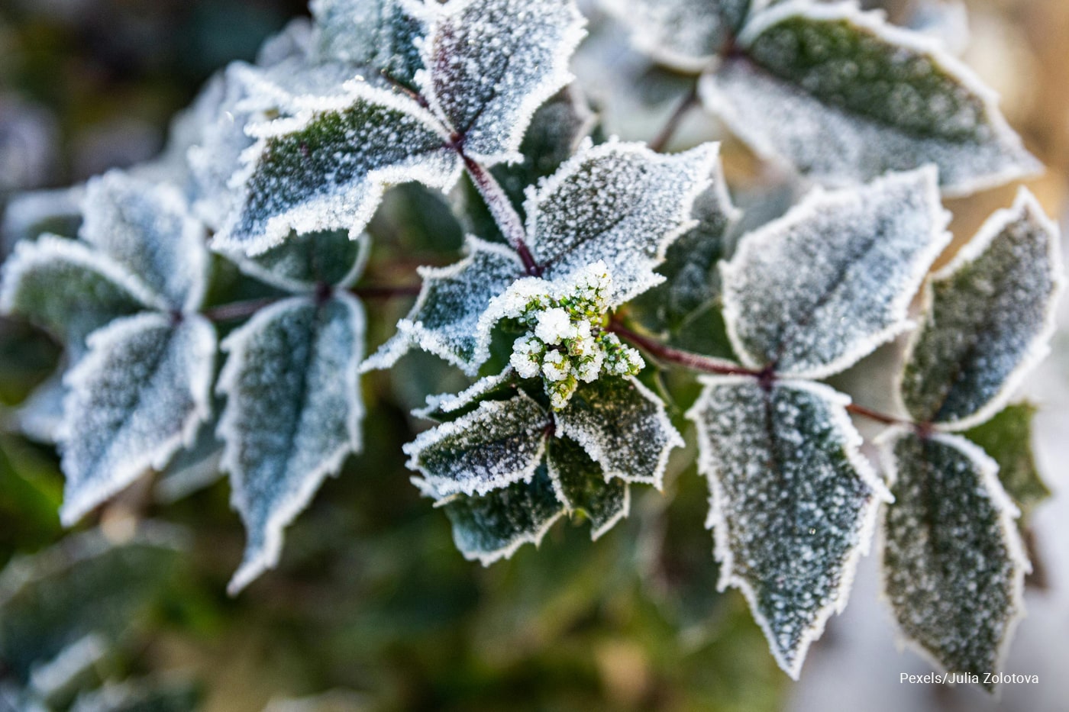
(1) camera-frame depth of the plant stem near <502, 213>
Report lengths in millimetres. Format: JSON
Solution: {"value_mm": 198}
